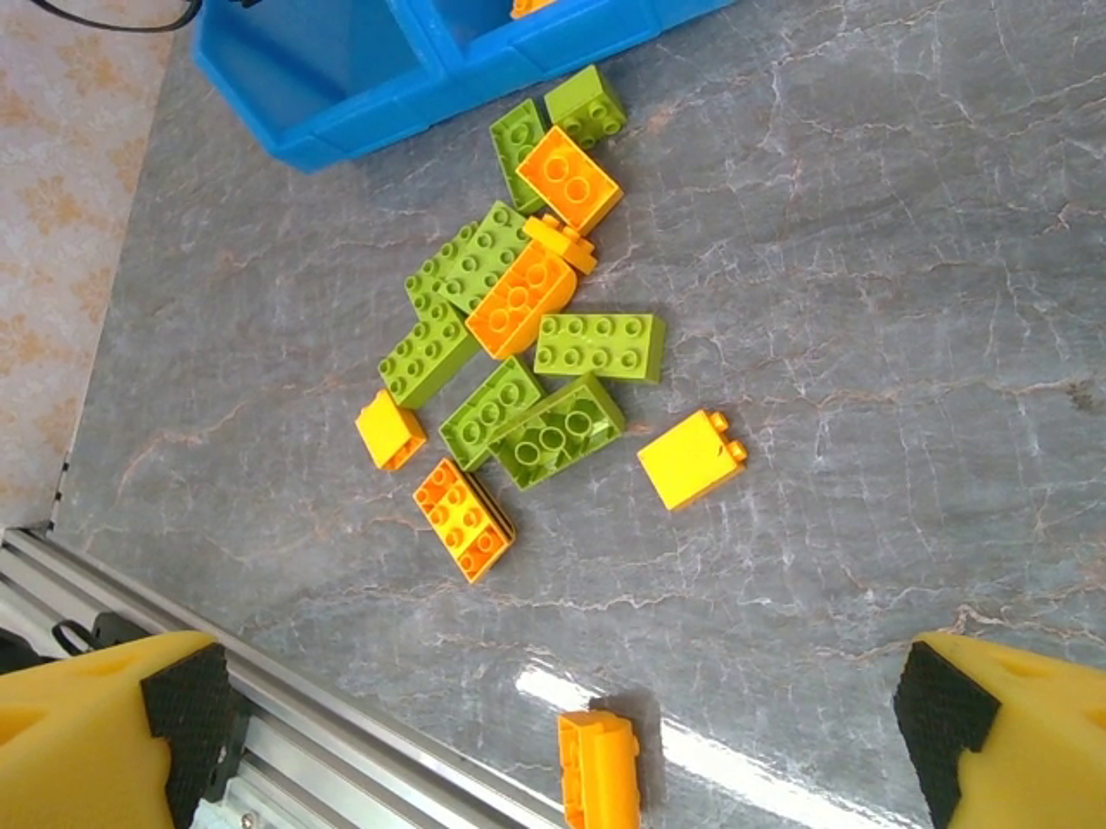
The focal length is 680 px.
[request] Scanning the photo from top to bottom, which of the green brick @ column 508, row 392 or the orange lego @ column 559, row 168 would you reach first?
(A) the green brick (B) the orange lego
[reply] (B)
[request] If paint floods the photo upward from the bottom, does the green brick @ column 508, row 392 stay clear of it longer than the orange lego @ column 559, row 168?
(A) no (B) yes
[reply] (A)
